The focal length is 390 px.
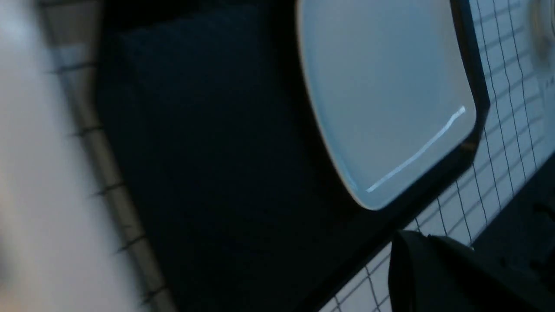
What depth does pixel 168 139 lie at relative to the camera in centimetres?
25.2

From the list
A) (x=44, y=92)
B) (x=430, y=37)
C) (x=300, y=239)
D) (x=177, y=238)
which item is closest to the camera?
(x=44, y=92)

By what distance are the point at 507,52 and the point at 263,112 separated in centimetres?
43.0

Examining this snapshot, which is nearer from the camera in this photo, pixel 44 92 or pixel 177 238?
pixel 44 92

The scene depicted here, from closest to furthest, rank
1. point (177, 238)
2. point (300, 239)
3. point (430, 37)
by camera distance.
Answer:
point (177, 238) < point (300, 239) < point (430, 37)

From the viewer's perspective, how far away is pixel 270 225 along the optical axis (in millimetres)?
306

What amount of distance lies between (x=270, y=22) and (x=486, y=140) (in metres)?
0.37

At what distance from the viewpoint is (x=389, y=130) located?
15.61 inches

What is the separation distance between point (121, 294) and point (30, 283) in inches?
1.96

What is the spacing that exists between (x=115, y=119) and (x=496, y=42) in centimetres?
50.5

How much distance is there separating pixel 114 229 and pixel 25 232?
0.146ft

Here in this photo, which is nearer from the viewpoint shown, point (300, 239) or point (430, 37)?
point (300, 239)

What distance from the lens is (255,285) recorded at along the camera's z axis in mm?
299

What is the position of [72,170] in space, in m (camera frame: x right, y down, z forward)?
(-0.115, 0.006, 0.218)

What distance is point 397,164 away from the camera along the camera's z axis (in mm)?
405

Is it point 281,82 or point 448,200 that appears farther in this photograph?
point 448,200

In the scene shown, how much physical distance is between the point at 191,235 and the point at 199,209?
0.059 ft

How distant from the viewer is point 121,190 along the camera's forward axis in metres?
0.23

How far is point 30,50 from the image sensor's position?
0.669ft

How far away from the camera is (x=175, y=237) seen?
0.26m

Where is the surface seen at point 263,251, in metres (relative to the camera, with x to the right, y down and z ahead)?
(-0.012, 0.070, 0.302)

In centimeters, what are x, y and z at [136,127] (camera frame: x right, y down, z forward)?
(-8.6, -2.0, 23.8)

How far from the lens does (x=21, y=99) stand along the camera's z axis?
0.20 m
